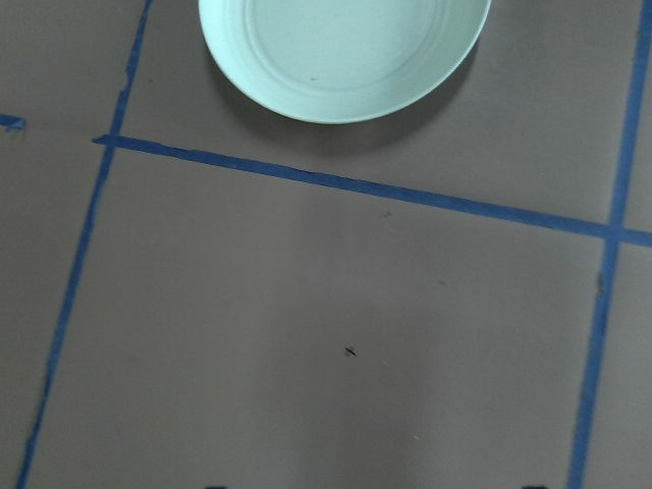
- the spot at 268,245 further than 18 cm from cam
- Yes.
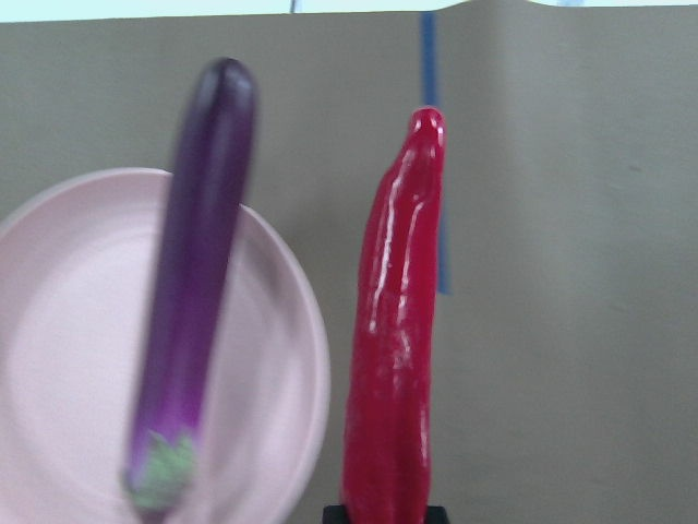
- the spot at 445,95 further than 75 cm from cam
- No.
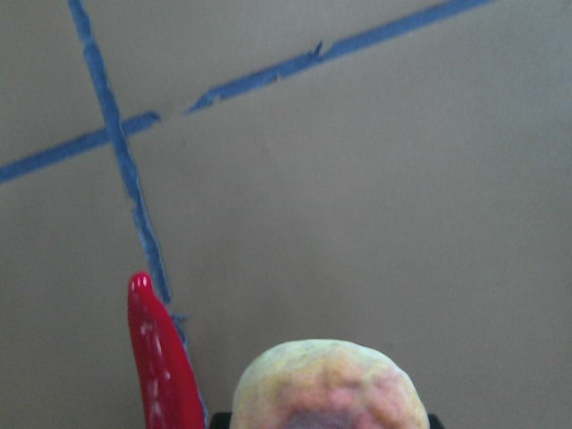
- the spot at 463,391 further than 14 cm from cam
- Yes.
